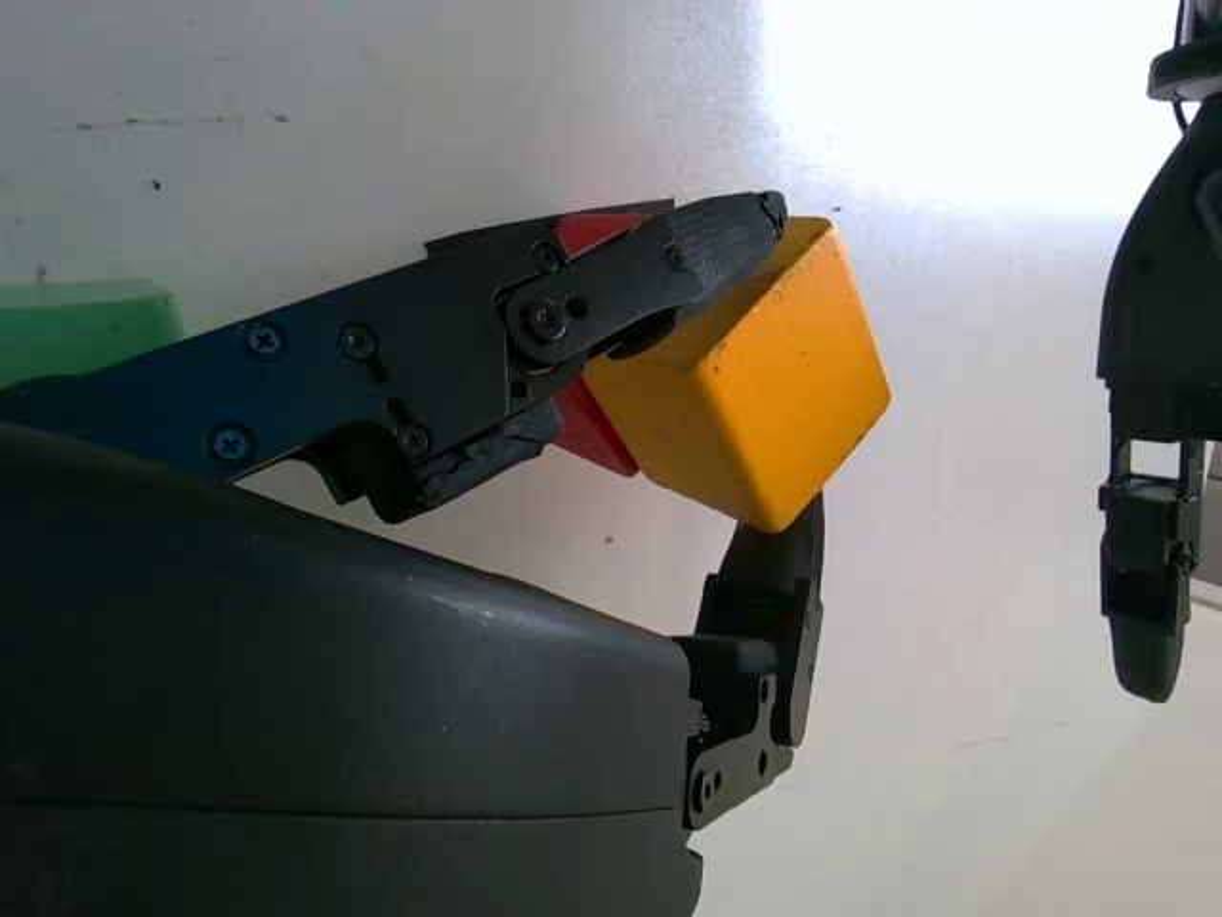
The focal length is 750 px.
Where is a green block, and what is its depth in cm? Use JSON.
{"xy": [62, 329], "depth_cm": 11.7}
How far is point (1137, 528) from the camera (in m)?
0.257
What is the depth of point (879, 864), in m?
0.492
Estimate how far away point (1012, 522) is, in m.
0.457
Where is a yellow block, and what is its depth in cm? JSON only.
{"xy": [753, 402], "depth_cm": 13.6}
